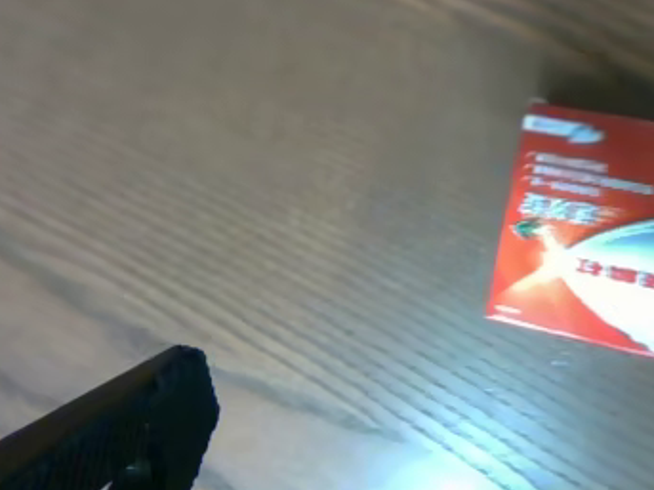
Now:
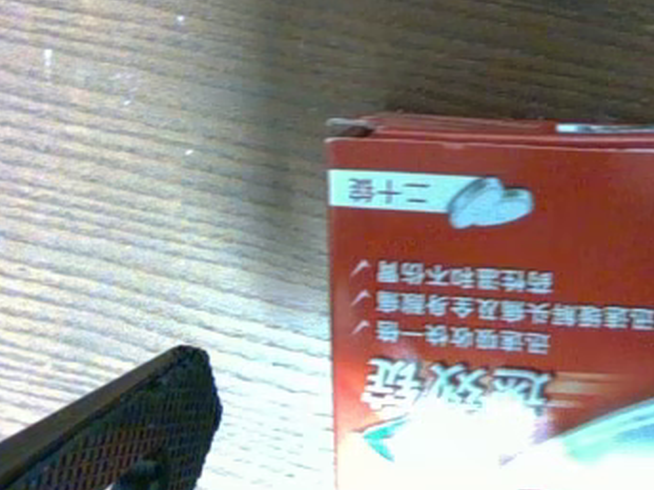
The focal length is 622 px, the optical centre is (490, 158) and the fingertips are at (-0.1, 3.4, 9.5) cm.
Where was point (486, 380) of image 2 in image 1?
[571, 207]
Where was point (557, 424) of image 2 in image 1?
[598, 228]
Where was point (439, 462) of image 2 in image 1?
[544, 241]
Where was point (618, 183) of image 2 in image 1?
[636, 134]
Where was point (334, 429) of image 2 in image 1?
[503, 222]
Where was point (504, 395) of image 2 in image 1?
[577, 213]
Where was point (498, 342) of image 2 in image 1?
[579, 190]
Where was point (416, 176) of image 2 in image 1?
[559, 120]
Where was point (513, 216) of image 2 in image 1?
[594, 140]
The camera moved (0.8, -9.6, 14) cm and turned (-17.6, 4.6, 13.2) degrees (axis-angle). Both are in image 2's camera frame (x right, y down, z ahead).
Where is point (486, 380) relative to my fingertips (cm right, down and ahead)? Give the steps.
Same point in image 1: (571, 207)
Lens distortion: small
Corrected for the turn = (571, 207) rotated by (17.6, -4.6, -13.2) degrees = (509, 1)
Parallax in y = 1 - 380 = -379 px
Pixels from centre = 1 - 158 = -157 px
Depth = (focal length × move down - pixels from centre × move ahead) / parallax = (622 × (-9.6) - (-157) × 14) / (-379) = (-5971.2 - (-2198)) / (-379) = -3773.2 / (-379) = 10.0 cm
Right of the camera = (x - centre x) × depth / focal length = (486 - 490) × 10.0 / 622 = -0.1 cm
Down from the camera = (y - centre y) × depth / focal length = (380 - 158) × 10.0 / 622 = 3.6 cm
From the fingertips = (right, down, depth) - fingertips = (-0.1, 3.6, 10.0) - (-0.1, 3.4, 9.5) = (0.0, 0.2, 0.5) cm
Between the fingers? yes
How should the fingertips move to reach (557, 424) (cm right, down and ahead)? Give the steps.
Same point in image 1: (598, 228)
Lens distortion: small
Corrected for the turn = (598, 228) rotated by (17.6, -4.6, -13.2) degrees = (540, 16)
Parallax in y = 16 - 424 = -408 px
Pixels from centre = 16 - 158 = -142 px
Depth = (focal length × move down - pixels from centre × move ahead) / parallax = (622 × (-9.6) - (-142) × 14) / (-408) = (-5971.2 - (-1988)) / (-408) = -3983.2 / (-408) = 9.8 cm
Right of the camera = (x - centre x) × depth / focal length = (557 - 490) × 9.8 / 622 = 1.1 cm
Down from the camera = (y - centre y) × depth / focal length = (424 - 158) × 9.8 / 622 = 4.2 cm
From the fingertips = (right, down, depth) - fingertips = (1.1, 4.2, 9.8) - (-0.1, 3.4, 9.5) = (1.2, 0.8, 0.3) cm
Between the fingers? yes
